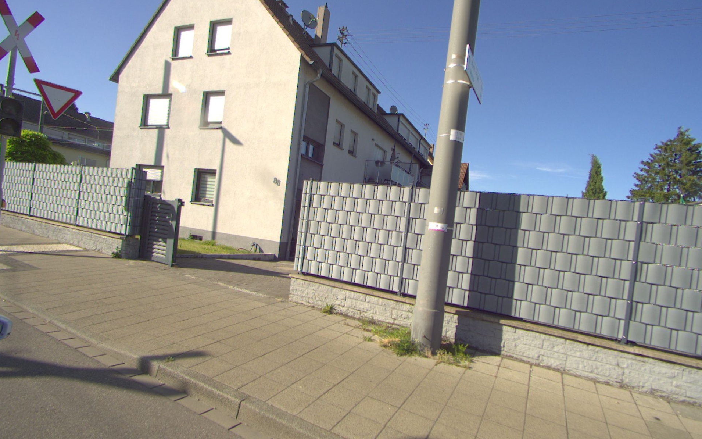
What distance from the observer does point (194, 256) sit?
372 inches

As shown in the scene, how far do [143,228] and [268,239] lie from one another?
16.3 feet

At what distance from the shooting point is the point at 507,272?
434 centimetres

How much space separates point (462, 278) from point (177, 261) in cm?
664

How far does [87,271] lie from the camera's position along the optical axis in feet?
22.0

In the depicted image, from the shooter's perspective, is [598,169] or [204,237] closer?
[204,237]

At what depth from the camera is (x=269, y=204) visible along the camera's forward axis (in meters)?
12.9

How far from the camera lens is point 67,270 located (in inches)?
260

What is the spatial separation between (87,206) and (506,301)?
9542mm

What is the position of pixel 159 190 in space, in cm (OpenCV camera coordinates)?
(-976, -142, 1857)

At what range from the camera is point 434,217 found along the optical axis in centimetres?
414

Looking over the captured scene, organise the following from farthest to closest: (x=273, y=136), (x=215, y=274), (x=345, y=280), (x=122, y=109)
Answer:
(x=122, y=109), (x=273, y=136), (x=215, y=274), (x=345, y=280)

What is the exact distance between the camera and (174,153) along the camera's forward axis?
14989 millimetres

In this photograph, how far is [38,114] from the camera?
45545mm

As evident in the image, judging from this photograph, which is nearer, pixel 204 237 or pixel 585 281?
pixel 585 281

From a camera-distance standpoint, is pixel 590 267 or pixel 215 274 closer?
pixel 590 267

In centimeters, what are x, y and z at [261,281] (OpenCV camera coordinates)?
(-181, 120, 734)

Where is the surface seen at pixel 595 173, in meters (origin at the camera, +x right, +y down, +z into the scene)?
(11.73, -2.11, 17.39)

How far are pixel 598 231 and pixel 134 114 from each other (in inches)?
704

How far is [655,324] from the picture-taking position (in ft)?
12.0

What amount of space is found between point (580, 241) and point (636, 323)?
3.10 ft

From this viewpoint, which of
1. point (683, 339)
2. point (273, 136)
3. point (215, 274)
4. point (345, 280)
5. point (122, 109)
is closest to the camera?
point (683, 339)

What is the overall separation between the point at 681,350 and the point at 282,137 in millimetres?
11632
